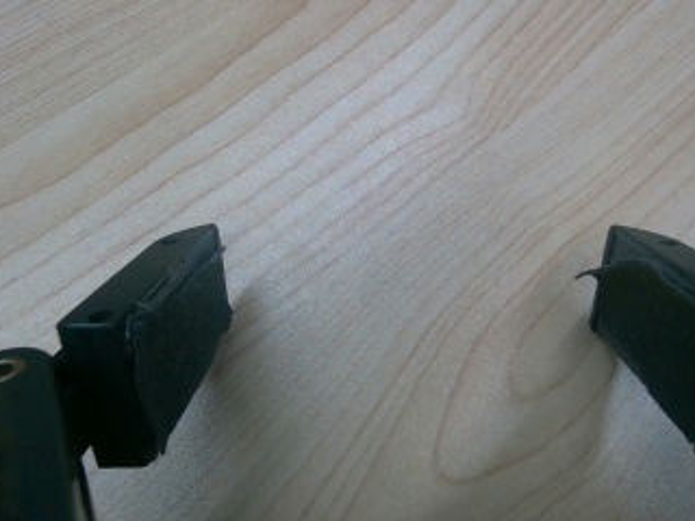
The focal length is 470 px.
The camera is separated from the surface at (257, 144) by 0.123 meters.
The picture puts the surface at (72, 27) at a depth of 0.144 meters.
Relative to the camera, the surface at (127, 430) sits at a depth of 0.064 meters.
The surface at (520, 194) has a depth from the camera of 0.113 meters.
